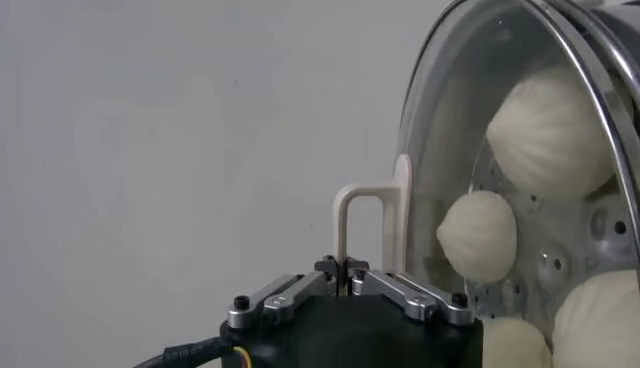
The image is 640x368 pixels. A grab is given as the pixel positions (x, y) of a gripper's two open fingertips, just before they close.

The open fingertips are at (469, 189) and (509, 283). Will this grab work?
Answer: Yes

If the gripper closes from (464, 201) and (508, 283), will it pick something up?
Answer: Yes

